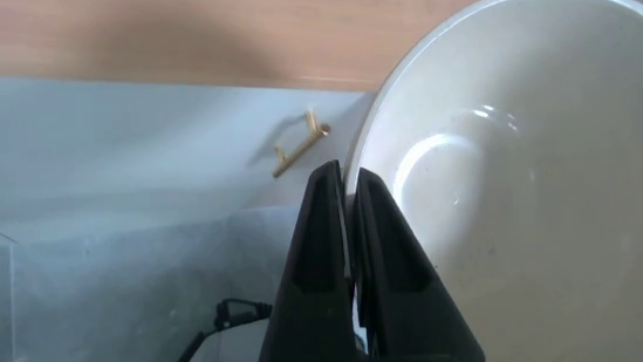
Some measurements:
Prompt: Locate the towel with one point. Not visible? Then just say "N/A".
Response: N/A

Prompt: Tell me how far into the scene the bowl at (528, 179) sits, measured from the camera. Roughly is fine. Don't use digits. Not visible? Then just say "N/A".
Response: twenty centimetres

